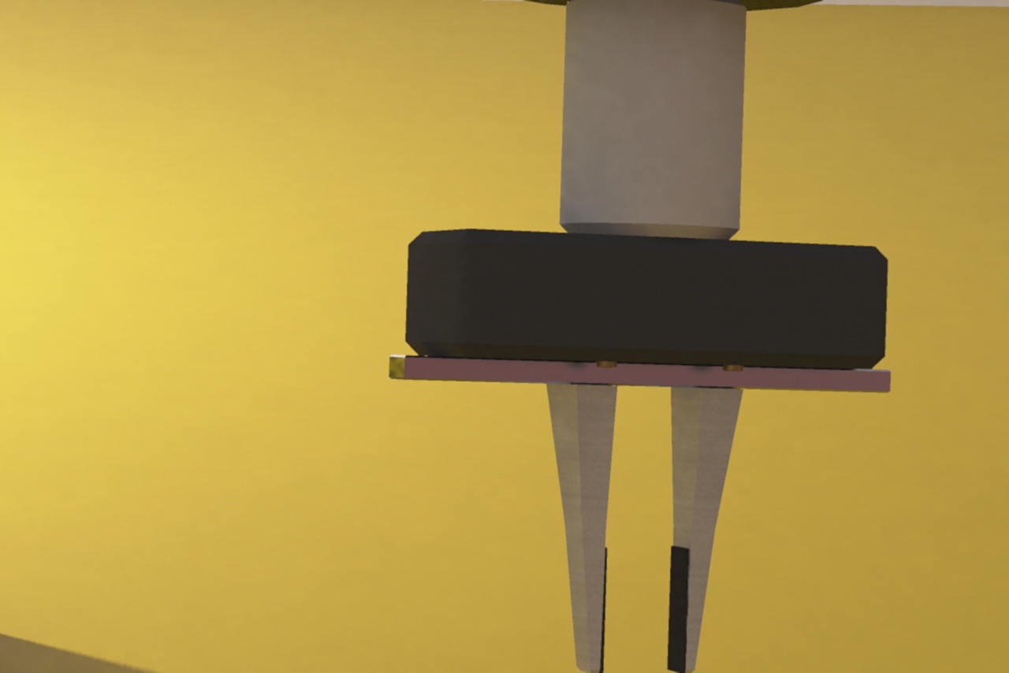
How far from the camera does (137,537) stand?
7.051 ft

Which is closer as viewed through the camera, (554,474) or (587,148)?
(587,148)

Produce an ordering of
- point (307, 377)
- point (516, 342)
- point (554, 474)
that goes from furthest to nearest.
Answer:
point (307, 377)
point (554, 474)
point (516, 342)

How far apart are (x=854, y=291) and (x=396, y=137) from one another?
2.82 m

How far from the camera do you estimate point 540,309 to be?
0.81 m

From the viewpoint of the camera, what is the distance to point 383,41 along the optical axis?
435.2 centimetres

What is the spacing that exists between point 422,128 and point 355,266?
0.75m

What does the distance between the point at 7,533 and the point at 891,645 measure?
1.887 ft

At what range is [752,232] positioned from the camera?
10.458 feet

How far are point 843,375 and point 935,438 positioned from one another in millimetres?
1616

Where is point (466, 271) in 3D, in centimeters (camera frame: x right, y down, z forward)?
(-0.9, -1.6, 80.7)

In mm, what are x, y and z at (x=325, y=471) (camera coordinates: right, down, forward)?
(-123, 93, 2317)

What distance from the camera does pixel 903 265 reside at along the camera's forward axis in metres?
3.06

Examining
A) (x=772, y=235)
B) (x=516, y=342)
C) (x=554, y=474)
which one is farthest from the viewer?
(x=772, y=235)

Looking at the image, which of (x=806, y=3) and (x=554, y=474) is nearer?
(x=806, y=3)

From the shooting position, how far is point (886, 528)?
222.3cm

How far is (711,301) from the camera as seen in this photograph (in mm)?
828

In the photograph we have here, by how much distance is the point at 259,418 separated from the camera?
2451mm

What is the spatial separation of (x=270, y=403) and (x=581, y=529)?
167.2 centimetres

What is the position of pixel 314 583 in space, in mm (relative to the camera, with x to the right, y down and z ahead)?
(-117, 152, 2066)

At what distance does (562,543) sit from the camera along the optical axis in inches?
85.30

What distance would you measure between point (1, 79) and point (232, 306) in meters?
1.22
